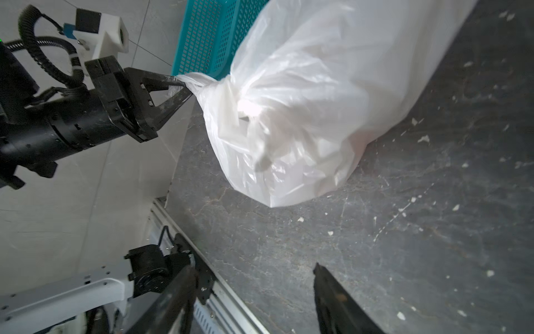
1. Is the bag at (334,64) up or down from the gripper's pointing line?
up
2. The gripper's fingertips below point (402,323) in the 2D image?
no
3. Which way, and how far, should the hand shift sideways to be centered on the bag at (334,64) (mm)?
39 mm right
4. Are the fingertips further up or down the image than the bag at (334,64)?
down
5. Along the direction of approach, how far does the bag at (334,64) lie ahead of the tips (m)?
0.045 m
